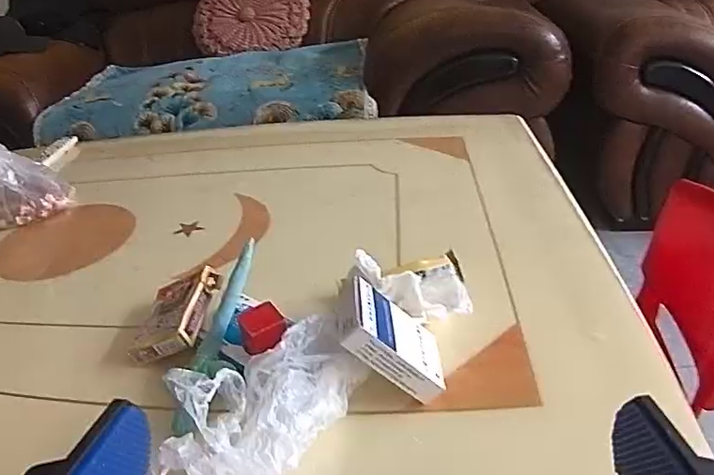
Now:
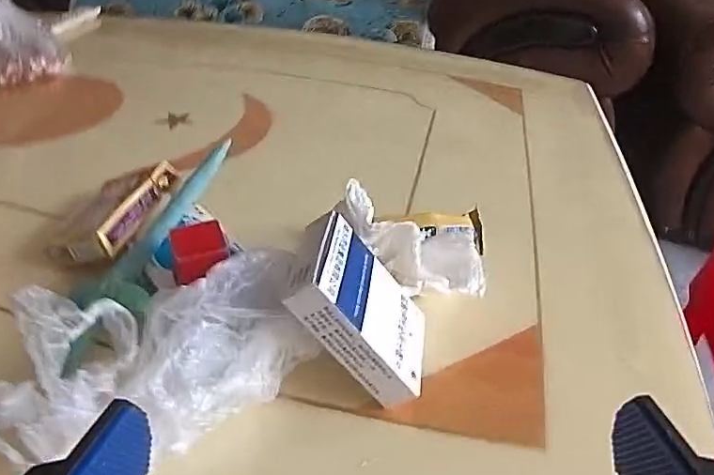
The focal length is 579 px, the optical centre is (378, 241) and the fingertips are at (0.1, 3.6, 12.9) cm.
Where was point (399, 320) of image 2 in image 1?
[418, 341]
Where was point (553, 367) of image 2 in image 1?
[535, 350]
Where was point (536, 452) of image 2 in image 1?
[538, 408]
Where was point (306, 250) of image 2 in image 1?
[342, 307]
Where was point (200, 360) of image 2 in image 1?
[295, 396]
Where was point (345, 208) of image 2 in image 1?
[359, 271]
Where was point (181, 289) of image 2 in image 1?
[264, 354]
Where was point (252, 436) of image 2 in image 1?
[336, 443]
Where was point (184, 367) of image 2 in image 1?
[286, 403]
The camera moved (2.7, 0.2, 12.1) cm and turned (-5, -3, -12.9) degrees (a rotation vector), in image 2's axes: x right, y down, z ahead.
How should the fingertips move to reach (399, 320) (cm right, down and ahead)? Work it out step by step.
Same point in image 1: (418, 341)
Lens distortion: small
Corrected for the turn = (418, 341) rotated by (5, 3, 12.9) degrees = (430, 300)
Disparity in x = 430 - 399 = 31 px
Pixels from centre = 430 - 378 = 52 px
Depth = (focal length * move right - pixels from centre * move ahead) / disparity = (579 * 2.7 - 52 * 12.1) / 31 = (1563.3 - 629.2) / 31 = 934.1 / 31 = 30.1 cm
Right of the camera = (x - centre x) * depth / focal length = (399 - 378) * 30.1 / 579 = 1.1 cm
Down from the camera = (y - centre y) * depth / focal length = (320 - 241) * 30.1 / 579 = 4.1 cm
Offset = (right, down, depth) - fingertips = (1.1, 4.1, 30.1) - (0.1, 3.6, 12.9) = (1.0, 0.5, 17.2) cm
Between the fingers? no
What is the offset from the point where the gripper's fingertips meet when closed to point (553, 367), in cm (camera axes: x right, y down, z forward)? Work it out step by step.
Same point in image 1: (535, 350)
Lens distortion: small
Corrected for the turn = (535, 350) rotated by (5, 3, 12.9) degrees = (542, 335)
Disparity in y = 335 - 367 = -32 px
Pixels from centre = 335 - 241 = 94 px
Depth = (focal length * move down - pixels from centre * move ahead) / disparity = (579 * 0.2 - 94 * 12.1) / (-32) = (115.8 - 1137.4) / (-32) = -1021.6 / (-32) = 31.9 cm
Right of the camera ~ 10.1 cm
Down from the camera ~ 7.3 cm
Offset = (right, down, depth) - fingertips = (10.1, 7.3, 31.9) - (0.1, 3.6, 12.9) = (10.0, 3.7, 19.0) cm
Between the fingers? no
